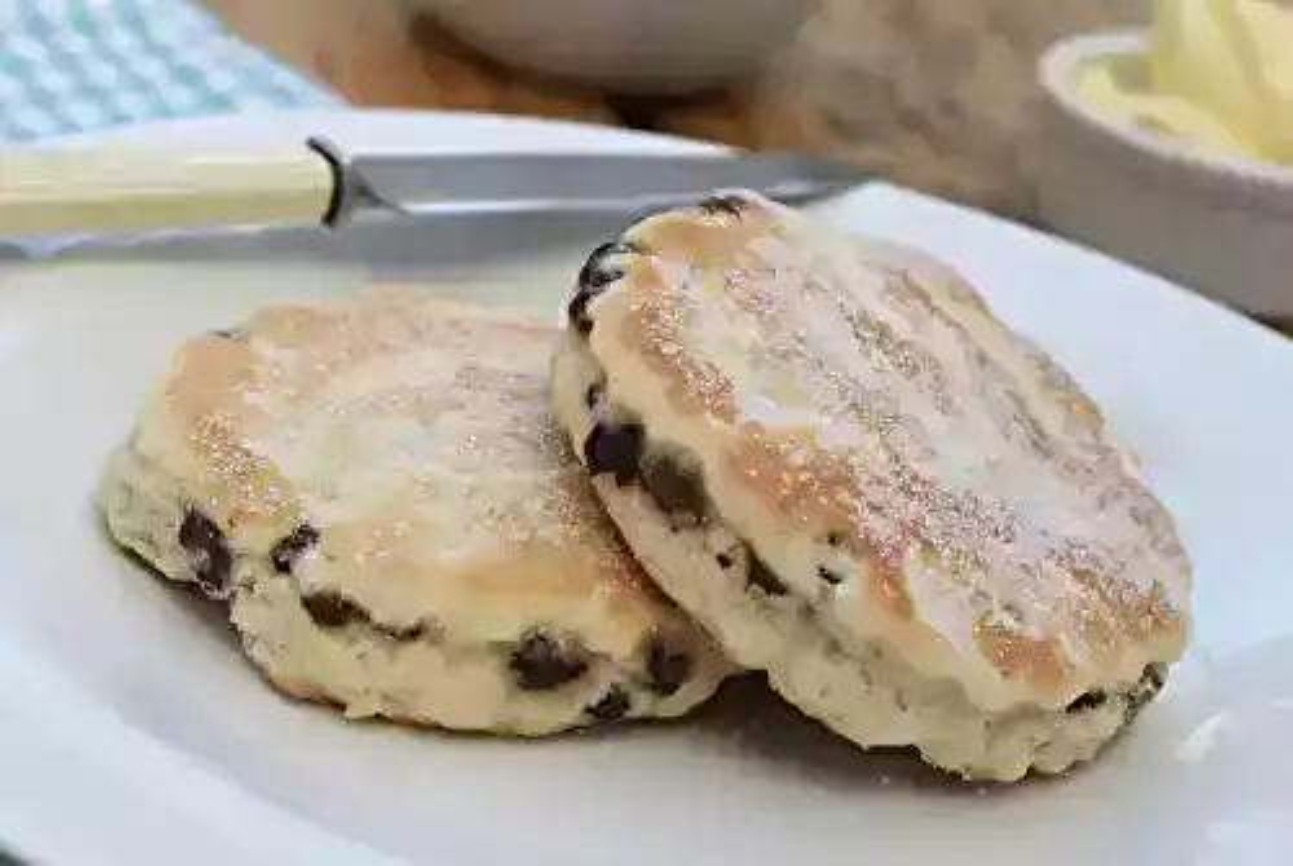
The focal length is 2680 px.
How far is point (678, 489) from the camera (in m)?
0.250
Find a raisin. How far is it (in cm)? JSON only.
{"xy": [208, 554], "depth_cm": 25.8}
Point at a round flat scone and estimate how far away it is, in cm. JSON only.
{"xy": [870, 489], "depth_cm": 25.1}
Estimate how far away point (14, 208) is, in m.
0.290
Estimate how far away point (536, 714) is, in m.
0.254
